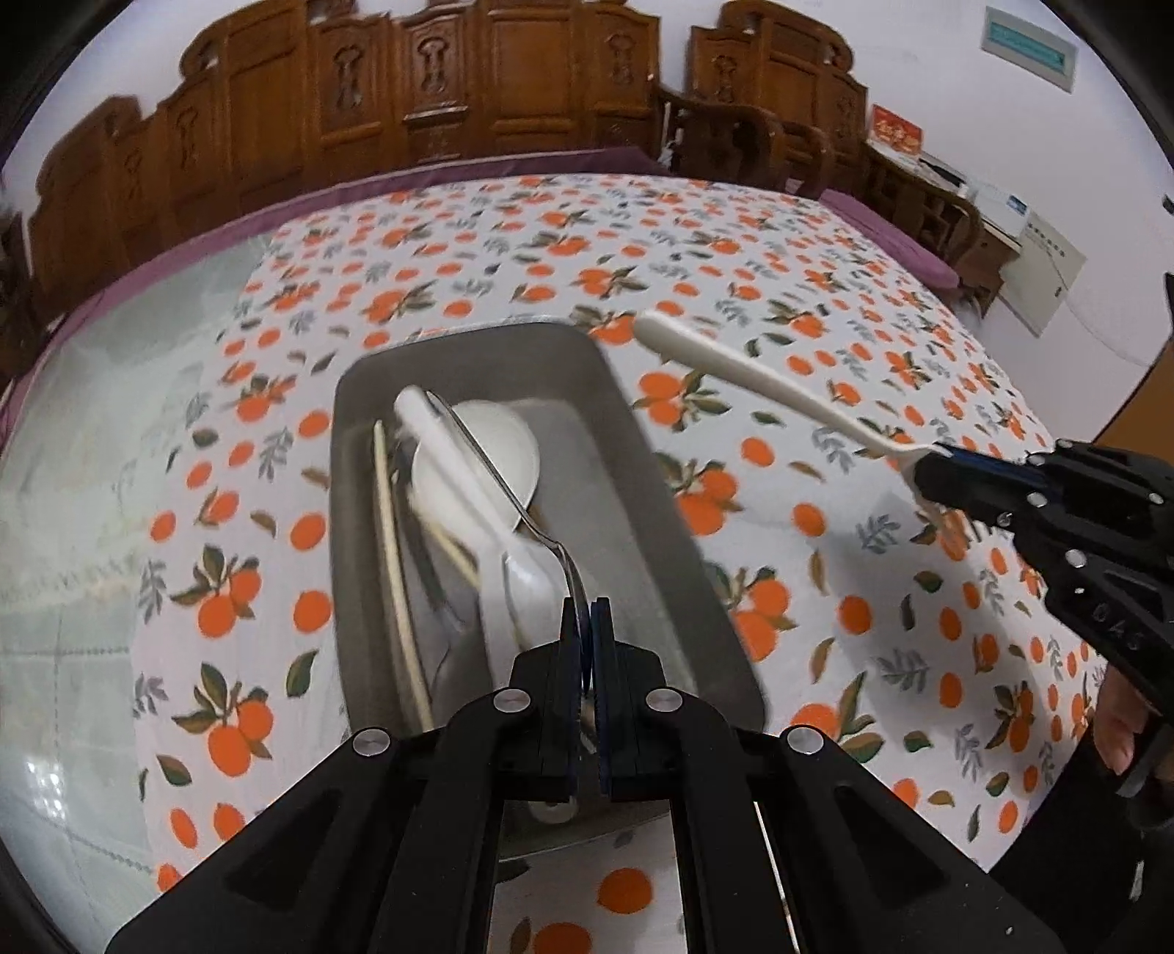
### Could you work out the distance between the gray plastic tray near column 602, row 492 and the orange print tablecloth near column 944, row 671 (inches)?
8.5 in.

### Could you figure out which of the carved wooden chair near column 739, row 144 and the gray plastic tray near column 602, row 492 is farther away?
The carved wooden chair.

